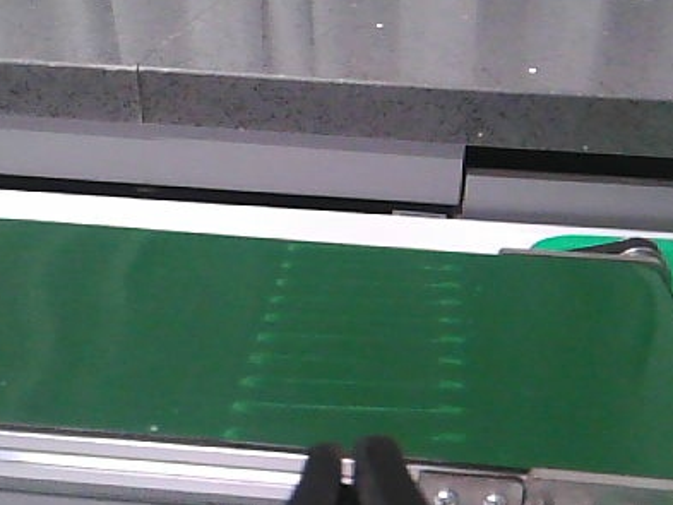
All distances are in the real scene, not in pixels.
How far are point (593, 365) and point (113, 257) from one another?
21.3 cm

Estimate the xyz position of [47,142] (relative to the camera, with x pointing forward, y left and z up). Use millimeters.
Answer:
(601, 203, 77)

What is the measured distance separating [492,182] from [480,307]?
0.246m

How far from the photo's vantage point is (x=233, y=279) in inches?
14.56

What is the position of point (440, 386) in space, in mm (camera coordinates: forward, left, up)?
(303, -38, -48)

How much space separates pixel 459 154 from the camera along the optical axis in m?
0.572

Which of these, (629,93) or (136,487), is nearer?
(136,487)

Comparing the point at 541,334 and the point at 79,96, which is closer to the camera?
the point at 541,334

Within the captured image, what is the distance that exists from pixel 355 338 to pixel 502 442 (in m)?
0.078

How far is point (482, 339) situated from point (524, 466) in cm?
7.3

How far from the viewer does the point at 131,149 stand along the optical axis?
1.958 feet

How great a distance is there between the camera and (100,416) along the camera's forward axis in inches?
11.18

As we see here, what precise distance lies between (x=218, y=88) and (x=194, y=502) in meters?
0.335

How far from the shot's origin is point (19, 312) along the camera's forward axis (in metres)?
0.342

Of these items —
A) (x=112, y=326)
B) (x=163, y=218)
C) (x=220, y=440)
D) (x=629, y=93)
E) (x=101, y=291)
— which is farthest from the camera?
(x=163, y=218)

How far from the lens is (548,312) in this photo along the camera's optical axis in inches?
13.76

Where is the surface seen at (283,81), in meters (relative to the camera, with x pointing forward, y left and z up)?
(0.553, 0.034, 0.111)

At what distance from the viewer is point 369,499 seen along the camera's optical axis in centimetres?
9.4

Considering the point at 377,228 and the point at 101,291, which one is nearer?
the point at 101,291

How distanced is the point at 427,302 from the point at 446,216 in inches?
9.99

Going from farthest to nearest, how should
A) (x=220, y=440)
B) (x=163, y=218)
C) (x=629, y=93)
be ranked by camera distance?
(x=163, y=218) → (x=629, y=93) → (x=220, y=440)

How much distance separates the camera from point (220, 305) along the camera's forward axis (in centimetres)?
35.1

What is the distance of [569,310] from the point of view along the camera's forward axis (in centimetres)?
35.1
